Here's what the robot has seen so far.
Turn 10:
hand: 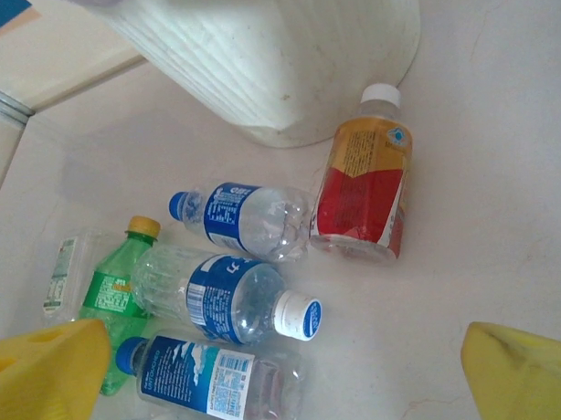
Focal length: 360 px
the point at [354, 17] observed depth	23.4 cm
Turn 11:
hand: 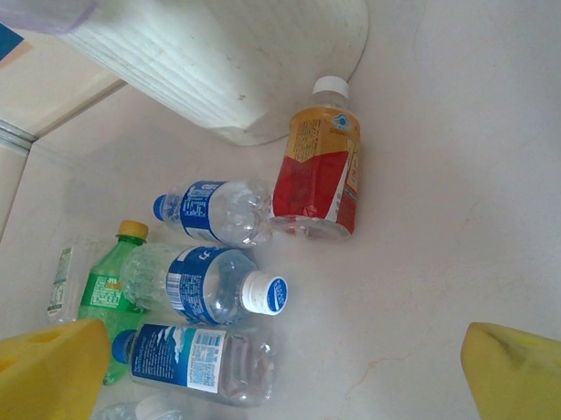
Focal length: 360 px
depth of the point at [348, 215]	25.8 cm
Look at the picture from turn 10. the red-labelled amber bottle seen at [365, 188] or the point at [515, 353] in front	the point at [515, 353]
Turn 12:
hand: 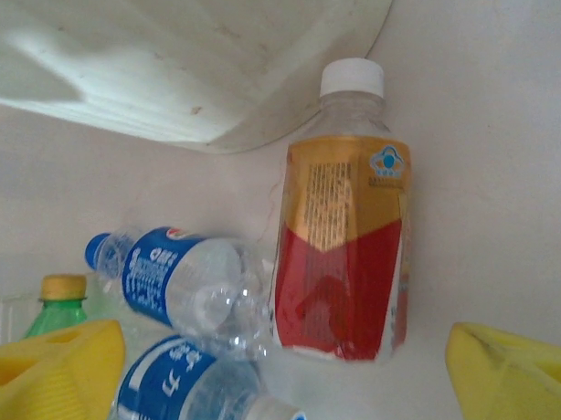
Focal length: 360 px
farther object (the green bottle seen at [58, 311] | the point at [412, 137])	the green bottle seen at [58, 311]
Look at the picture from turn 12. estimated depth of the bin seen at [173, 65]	12.8 cm
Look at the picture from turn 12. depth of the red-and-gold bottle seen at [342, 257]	13.9 cm
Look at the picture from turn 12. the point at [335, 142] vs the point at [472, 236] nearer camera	the point at [335, 142]
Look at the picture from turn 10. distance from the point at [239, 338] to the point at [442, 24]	31.5 cm
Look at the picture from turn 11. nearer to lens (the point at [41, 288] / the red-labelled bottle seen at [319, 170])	the red-labelled bottle seen at [319, 170]
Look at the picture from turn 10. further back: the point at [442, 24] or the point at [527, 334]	the point at [442, 24]
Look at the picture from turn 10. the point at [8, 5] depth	52.6 cm
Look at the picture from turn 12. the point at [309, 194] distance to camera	14.9 cm
